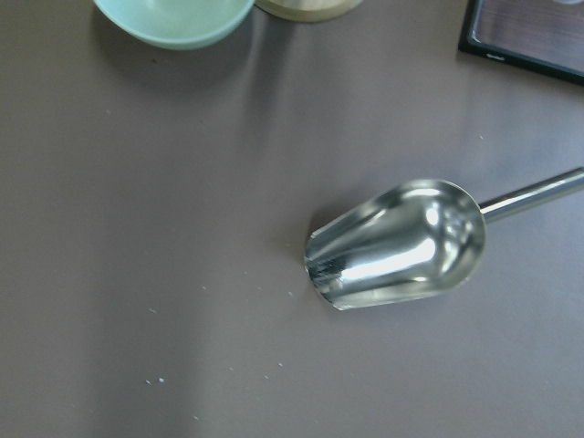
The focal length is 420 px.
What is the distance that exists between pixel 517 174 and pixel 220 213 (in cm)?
27.5

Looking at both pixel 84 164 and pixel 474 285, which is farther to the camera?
pixel 474 285

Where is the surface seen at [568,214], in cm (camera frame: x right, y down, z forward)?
(25.8, -0.3, 39.6)

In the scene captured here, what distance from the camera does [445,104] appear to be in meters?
0.385

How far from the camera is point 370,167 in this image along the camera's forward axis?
37.8 centimetres

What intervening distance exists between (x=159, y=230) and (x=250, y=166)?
0.312ft

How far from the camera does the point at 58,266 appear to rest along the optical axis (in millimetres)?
351

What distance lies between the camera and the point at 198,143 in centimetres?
36.3

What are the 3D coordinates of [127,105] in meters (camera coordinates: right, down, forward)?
(-0.141, -0.095, 0.358)

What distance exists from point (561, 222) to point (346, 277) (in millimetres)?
215

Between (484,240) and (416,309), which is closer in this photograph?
(484,240)

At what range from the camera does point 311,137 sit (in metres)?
0.373

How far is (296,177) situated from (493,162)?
18.3cm

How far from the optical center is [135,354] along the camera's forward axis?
35.6 centimetres

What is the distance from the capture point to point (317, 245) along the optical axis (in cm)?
35.5

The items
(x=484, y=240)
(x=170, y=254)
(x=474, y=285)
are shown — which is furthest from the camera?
(x=474, y=285)

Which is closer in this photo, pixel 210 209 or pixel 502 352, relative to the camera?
pixel 210 209

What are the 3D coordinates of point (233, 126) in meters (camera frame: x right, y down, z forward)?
(-0.052, -0.079, 0.366)

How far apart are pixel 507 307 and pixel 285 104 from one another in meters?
0.275

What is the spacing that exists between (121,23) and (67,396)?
0.301 meters

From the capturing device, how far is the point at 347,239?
13.93 inches

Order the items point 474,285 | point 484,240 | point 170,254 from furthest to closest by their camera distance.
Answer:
1. point 474,285
2. point 170,254
3. point 484,240

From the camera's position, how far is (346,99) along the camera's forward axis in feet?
1.234
